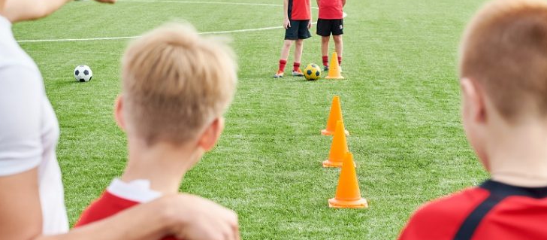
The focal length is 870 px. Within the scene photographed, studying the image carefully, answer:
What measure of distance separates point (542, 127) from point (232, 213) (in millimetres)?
718

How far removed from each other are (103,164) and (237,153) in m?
1.16

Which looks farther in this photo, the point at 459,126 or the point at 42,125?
the point at 459,126

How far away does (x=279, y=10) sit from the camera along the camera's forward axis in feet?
80.3

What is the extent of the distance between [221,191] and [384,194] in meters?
1.18

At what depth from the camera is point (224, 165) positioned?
711 cm

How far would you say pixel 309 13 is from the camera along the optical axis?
1288cm

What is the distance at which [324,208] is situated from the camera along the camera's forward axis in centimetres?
601

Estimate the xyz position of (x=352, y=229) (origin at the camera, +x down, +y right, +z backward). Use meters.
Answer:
(0.70, 0.50, -5.57)

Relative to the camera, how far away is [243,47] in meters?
15.8

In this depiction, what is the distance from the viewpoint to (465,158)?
7419mm

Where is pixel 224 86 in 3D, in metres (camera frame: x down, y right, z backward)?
(-0.08, -0.12, -2.05)

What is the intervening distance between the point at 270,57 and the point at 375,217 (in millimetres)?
8715

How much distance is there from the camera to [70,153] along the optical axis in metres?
7.44

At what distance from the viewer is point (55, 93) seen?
10535 millimetres

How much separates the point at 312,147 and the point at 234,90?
5.73 metres

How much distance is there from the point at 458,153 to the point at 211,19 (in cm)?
1457

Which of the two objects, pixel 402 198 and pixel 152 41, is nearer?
pixel 152 41

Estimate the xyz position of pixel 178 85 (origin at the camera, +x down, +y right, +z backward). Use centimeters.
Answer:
(-8, -21, -197)

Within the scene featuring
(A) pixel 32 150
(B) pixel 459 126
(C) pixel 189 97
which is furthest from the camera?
(B) pixel 459 126

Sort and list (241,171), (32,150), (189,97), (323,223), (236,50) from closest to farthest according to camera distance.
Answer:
(32,150) < (189,97) < (323,223) < (241,171) < (236,50)

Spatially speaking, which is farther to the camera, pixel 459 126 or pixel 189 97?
pixel 459 126

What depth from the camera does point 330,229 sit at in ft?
18.3
